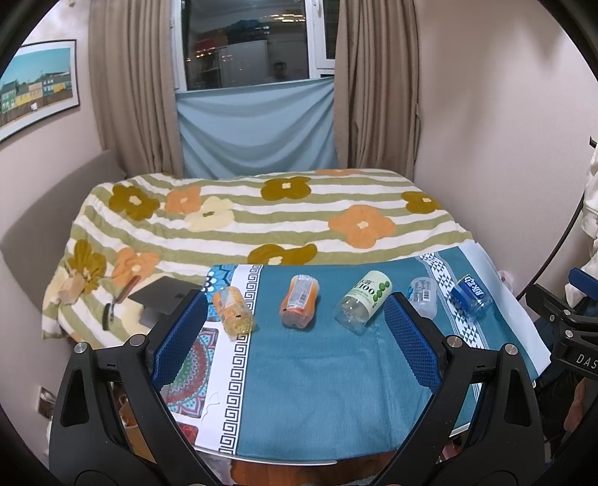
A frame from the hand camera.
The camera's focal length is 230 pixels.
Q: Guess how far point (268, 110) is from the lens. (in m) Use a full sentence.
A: In this image, the depth of point (268, 110) is roughly 1.394 metres.
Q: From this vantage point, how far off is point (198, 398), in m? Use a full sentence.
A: From the lens, point (198, 398) is about 0.278 metres away.
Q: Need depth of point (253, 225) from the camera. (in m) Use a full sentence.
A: Relative to the camera, point (253, 225) sits at a depth of 0.982 metres.
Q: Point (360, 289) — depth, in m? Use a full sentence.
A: The estimated depth of point (360, 289) from the camera is 0.386 metres.
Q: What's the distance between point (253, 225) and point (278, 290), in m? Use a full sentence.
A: The Euclidean distance from point (253, 225) to point (278, 290) measures 0.548 metres.
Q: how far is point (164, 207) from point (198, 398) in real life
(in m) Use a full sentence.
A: The segment joining point (198, 398) and point (164, 207) has a length of 1.096 metres.
